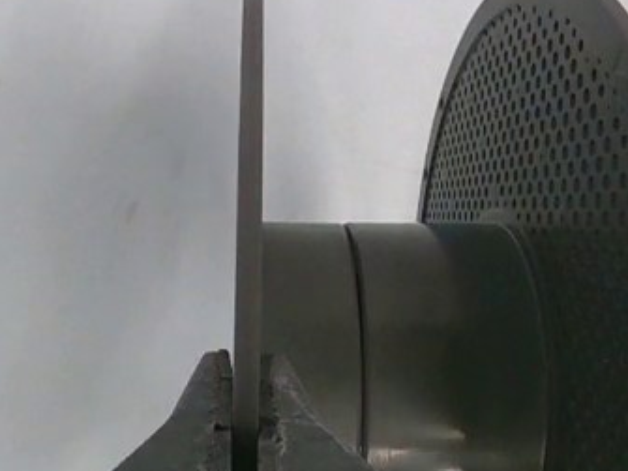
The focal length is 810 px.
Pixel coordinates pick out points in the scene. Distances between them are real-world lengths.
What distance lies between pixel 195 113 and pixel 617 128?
263mm

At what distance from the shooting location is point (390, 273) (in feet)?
0.58

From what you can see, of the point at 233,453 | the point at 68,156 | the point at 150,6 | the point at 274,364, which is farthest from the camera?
the point at 150,6

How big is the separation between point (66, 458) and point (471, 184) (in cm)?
22.0

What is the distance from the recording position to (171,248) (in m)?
0.36

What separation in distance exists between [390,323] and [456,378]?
1.7cm

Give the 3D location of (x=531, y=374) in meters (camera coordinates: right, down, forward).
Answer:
(0.044, 0.028, 0.165)

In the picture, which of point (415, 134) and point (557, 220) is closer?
point (557, 220)

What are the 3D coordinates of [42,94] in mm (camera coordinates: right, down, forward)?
(-127, -65, 371)

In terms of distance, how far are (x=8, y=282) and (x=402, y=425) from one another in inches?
9.49

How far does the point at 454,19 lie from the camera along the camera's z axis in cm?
41.3

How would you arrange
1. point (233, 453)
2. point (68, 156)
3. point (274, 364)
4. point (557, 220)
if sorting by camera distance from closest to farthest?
point (233, 453)
point (274, 364)
point (557, 220)
point (68, 156)

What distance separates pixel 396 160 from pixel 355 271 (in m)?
0.22

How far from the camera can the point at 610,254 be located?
145mm

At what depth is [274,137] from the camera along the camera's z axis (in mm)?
384

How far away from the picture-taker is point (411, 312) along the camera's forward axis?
0.560 ft

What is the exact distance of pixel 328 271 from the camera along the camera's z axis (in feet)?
0.58

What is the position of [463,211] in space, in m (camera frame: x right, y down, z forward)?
(0.038, -0.006, 0.211)

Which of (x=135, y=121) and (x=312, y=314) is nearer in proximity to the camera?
(x=312, y=314)

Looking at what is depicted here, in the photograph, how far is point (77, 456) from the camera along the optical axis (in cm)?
33.5

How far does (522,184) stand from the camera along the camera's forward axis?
18.1 centimetres

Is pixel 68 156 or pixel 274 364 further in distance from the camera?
pixel 68 156

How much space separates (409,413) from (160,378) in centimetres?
20.6
